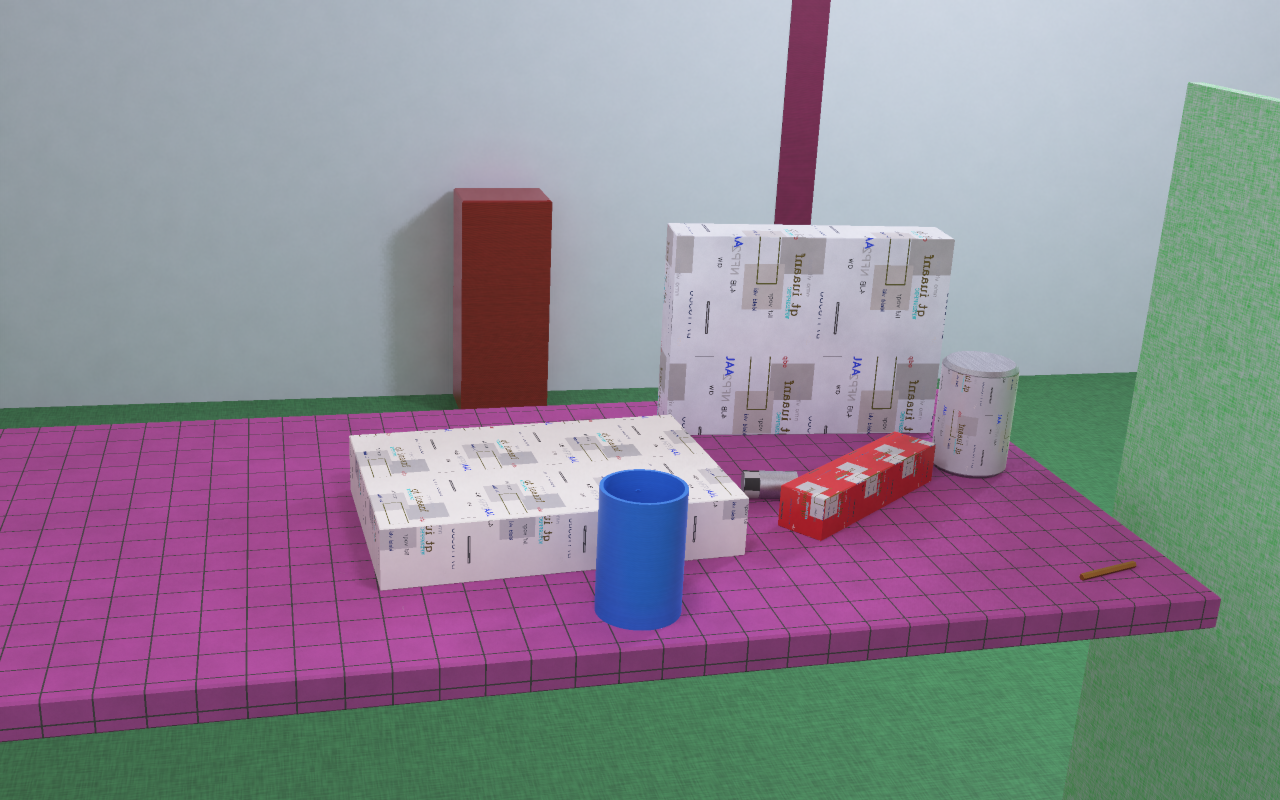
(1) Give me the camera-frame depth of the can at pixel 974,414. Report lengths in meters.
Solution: Approx. 1.35 m
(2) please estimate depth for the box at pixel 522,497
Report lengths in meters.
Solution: Approx. 1.14 m
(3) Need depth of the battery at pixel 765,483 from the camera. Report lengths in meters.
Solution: Approx. 1.29 m
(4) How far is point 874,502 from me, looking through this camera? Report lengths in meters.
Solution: Approx. 1.28 m
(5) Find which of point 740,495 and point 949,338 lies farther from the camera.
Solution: Point 949,338
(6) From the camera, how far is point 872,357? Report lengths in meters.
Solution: Approx. 1.45 m
